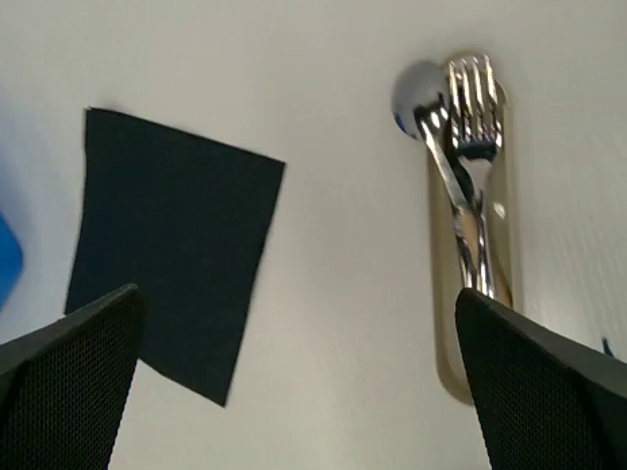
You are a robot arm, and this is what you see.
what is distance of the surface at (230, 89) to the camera 0.408 metres.
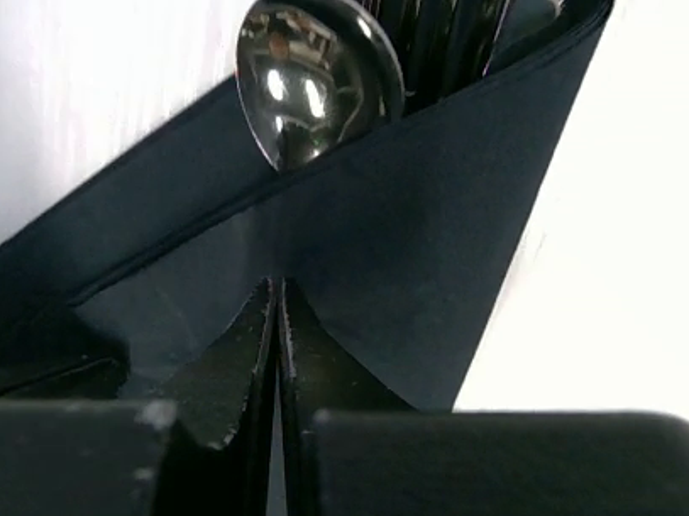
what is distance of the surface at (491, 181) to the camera 0.141 metres.
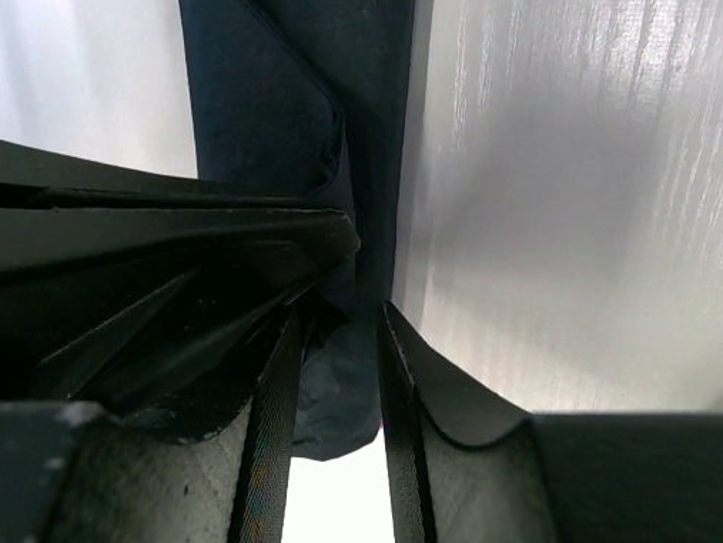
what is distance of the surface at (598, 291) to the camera 0.135 metres.
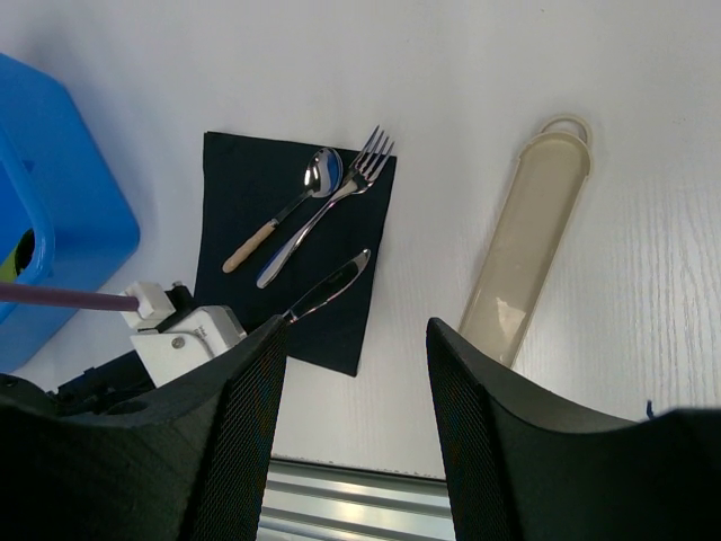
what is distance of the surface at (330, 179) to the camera 0.375 metres.
